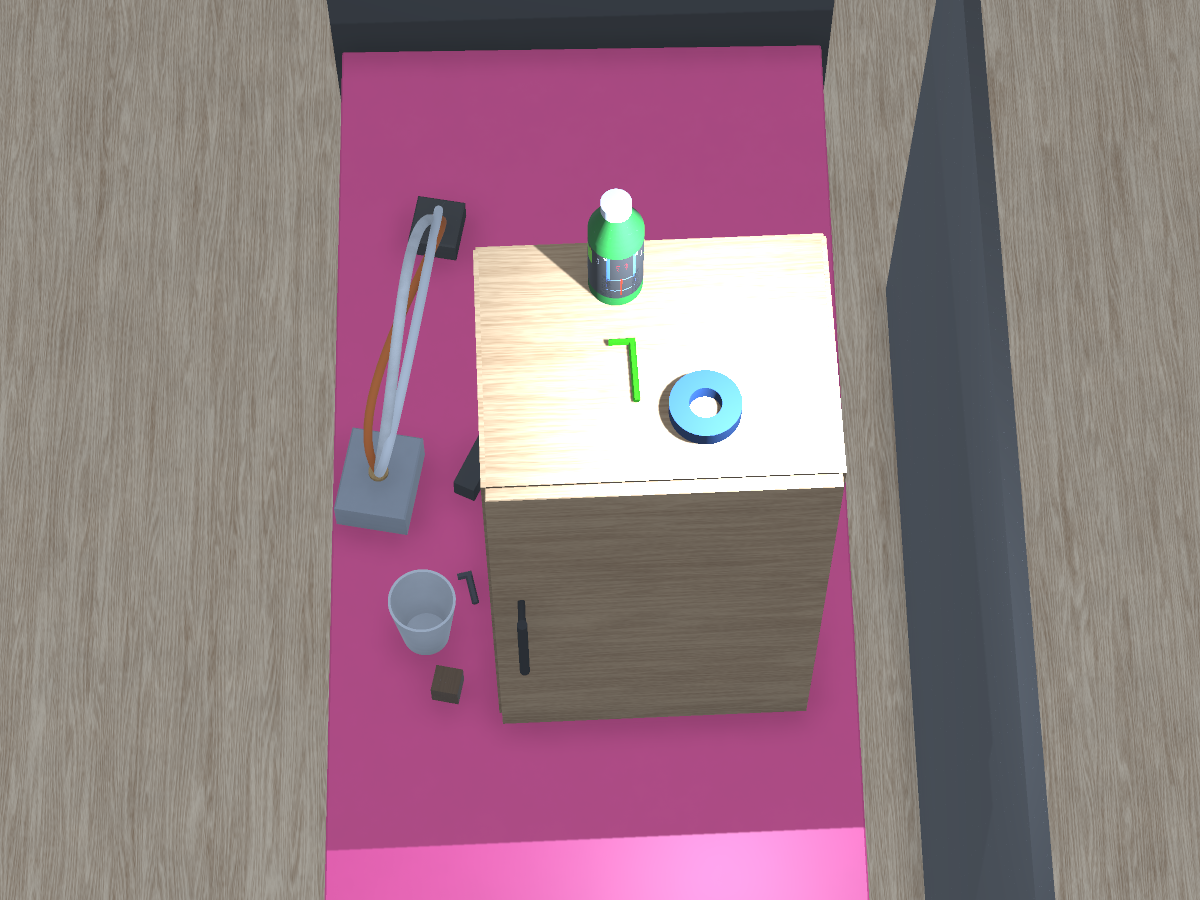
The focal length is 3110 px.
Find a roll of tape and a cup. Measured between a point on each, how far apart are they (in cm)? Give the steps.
Roll of tape: at (711, 389), depth: about 299.3 cm
Cup: at (423, 610), depth: about 356.2 cm
Gap in the image plane: about 39.3 cm
Depth gap = 356.2 - 299.3 = 56.9 cm
Total distance = sqrt(gap in the image plane^2 + depth gap^2) = sqrt(39.3^2 + 56.9^2) = 69.2 cm
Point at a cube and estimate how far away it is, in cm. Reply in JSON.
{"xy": [447, 684], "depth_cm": 350.2}
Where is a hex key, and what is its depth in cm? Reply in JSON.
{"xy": [470, 585], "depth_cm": 357.9}
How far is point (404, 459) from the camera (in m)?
3.603
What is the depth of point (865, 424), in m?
4.438
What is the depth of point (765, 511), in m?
3.013
